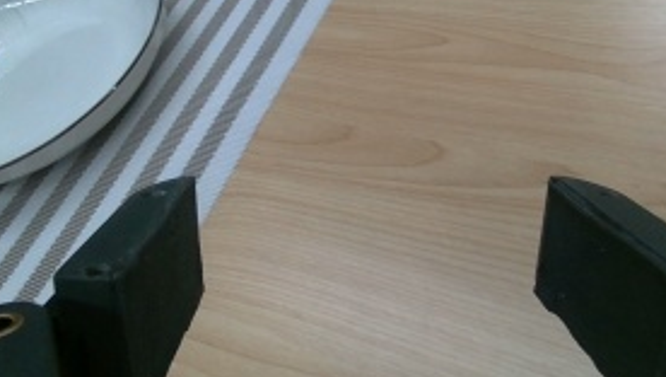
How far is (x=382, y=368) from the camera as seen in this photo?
6.93 inches

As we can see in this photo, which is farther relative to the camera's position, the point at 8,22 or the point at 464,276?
the point at 8,22

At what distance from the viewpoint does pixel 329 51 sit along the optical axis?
0.870 ft

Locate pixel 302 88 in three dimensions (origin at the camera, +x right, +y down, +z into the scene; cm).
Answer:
(-1.5, -4.9, 25.6)

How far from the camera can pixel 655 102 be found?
0.666 ft

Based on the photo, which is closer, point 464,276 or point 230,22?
point 464,276

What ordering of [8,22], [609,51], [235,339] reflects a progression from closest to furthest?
[235,339] → [609,51] → [8,22]

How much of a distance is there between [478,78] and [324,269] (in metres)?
0.109

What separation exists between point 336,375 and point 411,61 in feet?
0.478

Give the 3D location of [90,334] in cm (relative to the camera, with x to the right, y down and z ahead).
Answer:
(-3.2, 1.9, 6.8)

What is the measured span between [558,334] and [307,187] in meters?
0.110

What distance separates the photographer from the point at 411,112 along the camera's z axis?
231 millimetres

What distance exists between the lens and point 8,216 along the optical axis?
0.857 ft

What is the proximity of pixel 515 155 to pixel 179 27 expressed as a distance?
0.690 feet

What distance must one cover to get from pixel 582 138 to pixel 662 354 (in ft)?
0.486

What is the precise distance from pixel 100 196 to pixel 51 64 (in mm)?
128

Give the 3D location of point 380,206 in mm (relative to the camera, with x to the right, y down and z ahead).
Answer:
(19, 7, 210)

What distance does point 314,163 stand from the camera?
0.230m

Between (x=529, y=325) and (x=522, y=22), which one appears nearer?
(x=529, y=325)

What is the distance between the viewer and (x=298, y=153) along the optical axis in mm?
235

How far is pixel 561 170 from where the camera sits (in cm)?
19.8

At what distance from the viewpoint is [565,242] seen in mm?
92

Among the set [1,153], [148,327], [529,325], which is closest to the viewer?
[148,327]
